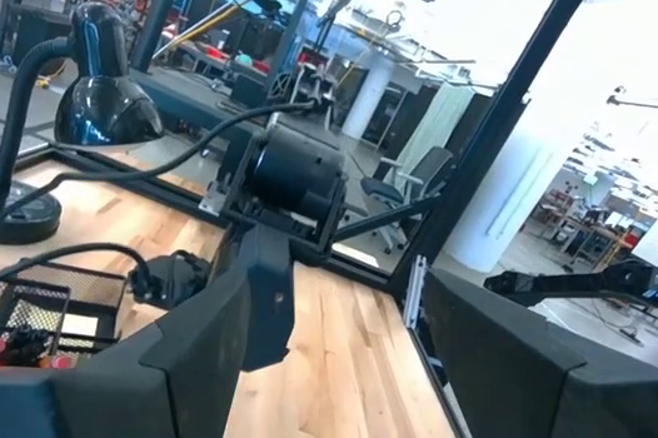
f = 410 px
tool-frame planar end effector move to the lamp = Left: 23.2 centimeters / up: 0.6 centimeters
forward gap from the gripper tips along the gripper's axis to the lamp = 37.1 centimeters
